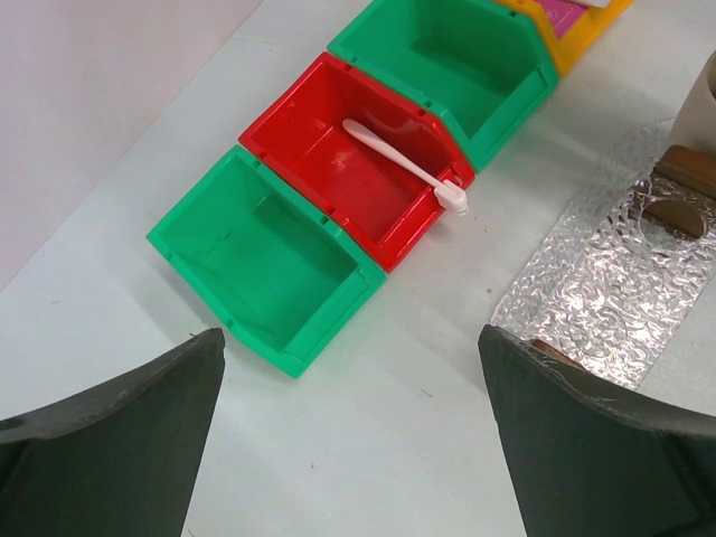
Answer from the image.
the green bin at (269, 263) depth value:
45 cm.
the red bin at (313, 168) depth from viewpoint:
46 cm.
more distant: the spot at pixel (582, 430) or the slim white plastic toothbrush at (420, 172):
The slim white plastic toothbrush at (420, 172).
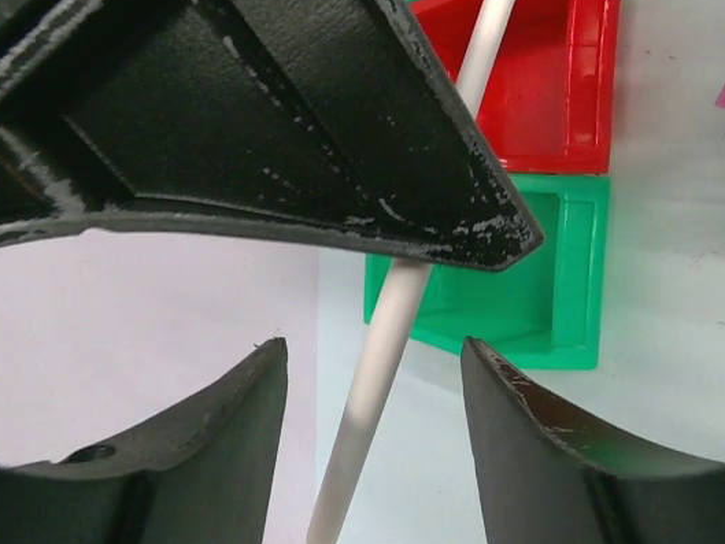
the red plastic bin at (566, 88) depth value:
32 cm.
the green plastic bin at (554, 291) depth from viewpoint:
34 cm.
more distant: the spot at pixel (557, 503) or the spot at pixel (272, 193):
The spot at pixel (272, 193).
